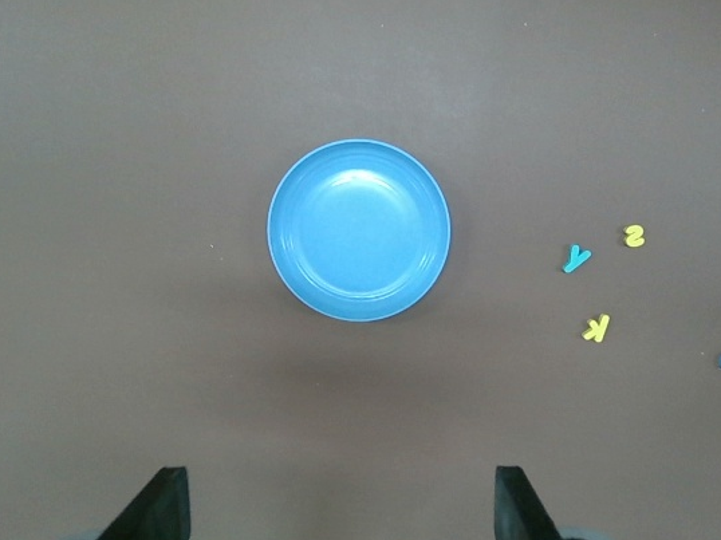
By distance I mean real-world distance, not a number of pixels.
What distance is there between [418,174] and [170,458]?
1.496ft

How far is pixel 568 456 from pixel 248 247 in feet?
1.51

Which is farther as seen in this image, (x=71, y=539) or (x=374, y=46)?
(x=71, y=539)

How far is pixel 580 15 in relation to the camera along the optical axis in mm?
538

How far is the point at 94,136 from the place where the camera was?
579 mm

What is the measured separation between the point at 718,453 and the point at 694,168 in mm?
350

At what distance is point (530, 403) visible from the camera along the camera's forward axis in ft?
2.01

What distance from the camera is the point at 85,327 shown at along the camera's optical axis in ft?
2.02

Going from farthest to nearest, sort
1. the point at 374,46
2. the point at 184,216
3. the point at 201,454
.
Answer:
the point at 201,454 → the point at 184,216 → the point at 374,46

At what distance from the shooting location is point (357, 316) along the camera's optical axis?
0.58 meters

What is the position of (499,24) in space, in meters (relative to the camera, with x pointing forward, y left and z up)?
(0.543, -0.145, 0.257)

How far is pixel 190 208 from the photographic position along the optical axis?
0.59 metres

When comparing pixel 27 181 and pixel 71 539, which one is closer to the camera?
pixel 27 181

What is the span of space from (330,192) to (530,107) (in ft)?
0.77

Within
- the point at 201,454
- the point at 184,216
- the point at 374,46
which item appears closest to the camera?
the point at 374,46

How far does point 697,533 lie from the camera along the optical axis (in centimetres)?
63.2

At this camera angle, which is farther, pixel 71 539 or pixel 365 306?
pixel 71 539

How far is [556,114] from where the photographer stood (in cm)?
55.6

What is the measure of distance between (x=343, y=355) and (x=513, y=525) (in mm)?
489

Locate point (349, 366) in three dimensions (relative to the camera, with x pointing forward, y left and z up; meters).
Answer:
(0.613, 0.013, -0.114)

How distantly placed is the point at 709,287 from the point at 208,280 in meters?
0.58

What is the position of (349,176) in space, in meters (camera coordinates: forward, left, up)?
(0.568, 0.012, 0.102)

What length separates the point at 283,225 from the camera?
0.57 meters
